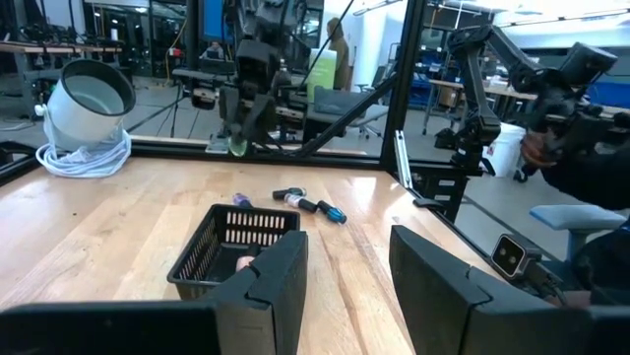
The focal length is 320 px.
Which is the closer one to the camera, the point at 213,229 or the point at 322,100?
the point at 213,229

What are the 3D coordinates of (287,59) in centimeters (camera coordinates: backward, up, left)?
(-49.4, 18.8, 4.6)

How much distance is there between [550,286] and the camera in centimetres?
39.4

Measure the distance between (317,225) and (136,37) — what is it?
4509 millimetres

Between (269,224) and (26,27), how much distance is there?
4.725 metres

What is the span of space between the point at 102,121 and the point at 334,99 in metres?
0.754

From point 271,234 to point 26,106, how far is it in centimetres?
494.1

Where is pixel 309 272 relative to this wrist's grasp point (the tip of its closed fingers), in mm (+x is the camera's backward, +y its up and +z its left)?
(-283, -94, 20)

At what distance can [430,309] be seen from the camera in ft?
0.247

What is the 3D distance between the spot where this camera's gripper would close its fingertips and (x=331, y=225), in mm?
408

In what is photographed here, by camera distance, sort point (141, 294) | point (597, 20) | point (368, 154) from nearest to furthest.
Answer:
point (141, 294)
point (368, 154)
point (597, 20)

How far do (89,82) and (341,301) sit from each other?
0.568 m

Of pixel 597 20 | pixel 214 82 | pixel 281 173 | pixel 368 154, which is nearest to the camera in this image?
pixel 214 82

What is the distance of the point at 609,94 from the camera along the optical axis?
273.6 cm

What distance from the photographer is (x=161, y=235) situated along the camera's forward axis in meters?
0.429

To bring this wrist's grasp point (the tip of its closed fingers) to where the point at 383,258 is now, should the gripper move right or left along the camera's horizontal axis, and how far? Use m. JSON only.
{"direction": "right", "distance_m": 0.081}

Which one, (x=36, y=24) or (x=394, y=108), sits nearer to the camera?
(x=394, y=108)

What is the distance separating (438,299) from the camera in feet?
0.234

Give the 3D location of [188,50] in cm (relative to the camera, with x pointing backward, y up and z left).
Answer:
(-120.1, 49.3, 49.0)

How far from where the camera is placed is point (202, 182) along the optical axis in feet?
1.994

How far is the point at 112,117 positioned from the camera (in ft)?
1.804

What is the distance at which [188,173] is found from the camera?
641 mm

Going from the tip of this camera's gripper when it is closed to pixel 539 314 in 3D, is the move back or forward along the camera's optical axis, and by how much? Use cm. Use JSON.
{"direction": "back", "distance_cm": 6.6}

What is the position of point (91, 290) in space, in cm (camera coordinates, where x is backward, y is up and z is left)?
(-32.1, -11.1, 23.1)

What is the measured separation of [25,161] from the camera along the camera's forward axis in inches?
22.07

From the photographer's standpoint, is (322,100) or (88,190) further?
(322,100)

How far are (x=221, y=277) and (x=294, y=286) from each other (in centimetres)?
32.3
